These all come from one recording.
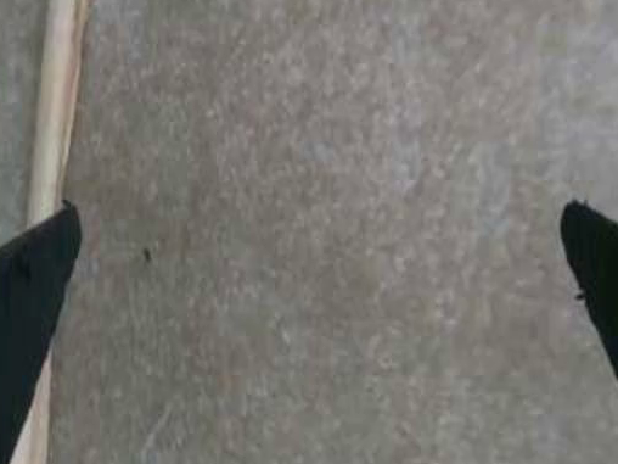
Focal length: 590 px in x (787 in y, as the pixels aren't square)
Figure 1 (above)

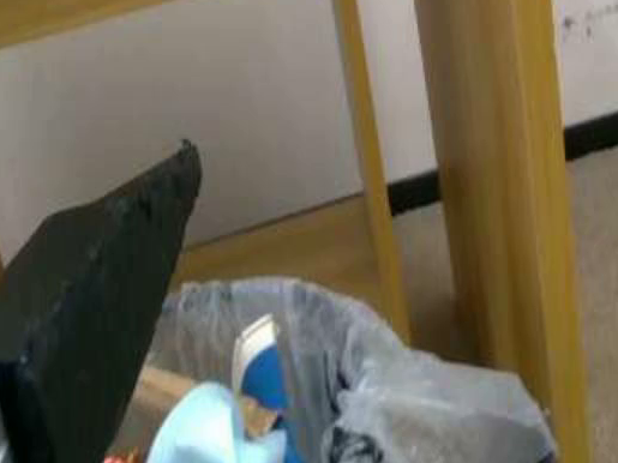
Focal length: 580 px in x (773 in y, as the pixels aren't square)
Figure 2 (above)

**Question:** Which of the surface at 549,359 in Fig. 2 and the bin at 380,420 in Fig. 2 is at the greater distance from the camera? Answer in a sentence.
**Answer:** When the surface at 549,359 in Fig. 2 and the bin at 380,420 in Fig. 2 are compared by camera distance, the farther is the surface at 549,359 in Fig. 2.

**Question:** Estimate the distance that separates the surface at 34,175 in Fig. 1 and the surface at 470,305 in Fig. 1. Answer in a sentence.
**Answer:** The actual distance between the surface at 34,175 in Fig. 1 and the surface at 470,305 in Fig. 1 is close to 0.199 meters.

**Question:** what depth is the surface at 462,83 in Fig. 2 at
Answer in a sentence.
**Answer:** The surface at 462,83 in Fig. 2 lies at roughly 0.510 meters from the camera.

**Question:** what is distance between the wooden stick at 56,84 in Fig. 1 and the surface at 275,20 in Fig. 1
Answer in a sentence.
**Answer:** Measured point to point, the wooden stick at 56,84 in Fig. 1 and the surface at 275,20 in Fig. 1 are 0.105 meters apart.

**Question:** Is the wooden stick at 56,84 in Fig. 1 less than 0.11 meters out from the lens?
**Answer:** No

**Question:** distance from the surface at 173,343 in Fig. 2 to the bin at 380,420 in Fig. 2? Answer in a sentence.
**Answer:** The surface at 173,343 in Fig. 2 and the bin at 380,420 in Fig. 2 sit about 0.177 meters from each other.

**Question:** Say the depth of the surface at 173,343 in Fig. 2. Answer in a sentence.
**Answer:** Judging by eye, the surface at 173,343 in Fig. 2 is 0.386 meters from the camera.

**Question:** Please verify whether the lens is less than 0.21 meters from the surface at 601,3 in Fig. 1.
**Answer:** No

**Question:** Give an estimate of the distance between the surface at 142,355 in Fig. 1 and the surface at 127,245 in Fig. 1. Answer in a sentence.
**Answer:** Going straight from the surface at 142,355 in Fig. 1 to the surface at 127,245 in Fig. 1 covers 0.038 meters.

